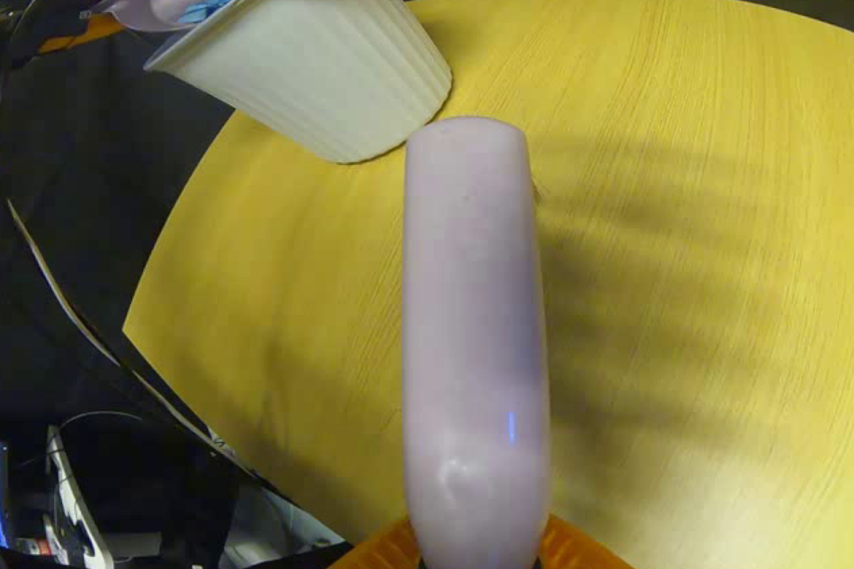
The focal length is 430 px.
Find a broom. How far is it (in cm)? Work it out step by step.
Position in the image: (473, 392)
Endpoints: (405, 472), (551, 468)
Size in pixels = sqrt((551 - 405)^2 + (472 - 468)^2) = 146 px
Real size ≈ 3.3 cm
Depth = focal length * real size / size in pixels = 430 * 3.3 / 146 = 9.7 cm
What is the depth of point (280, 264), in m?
0.353
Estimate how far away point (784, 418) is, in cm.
19.7
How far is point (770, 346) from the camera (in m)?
0.206
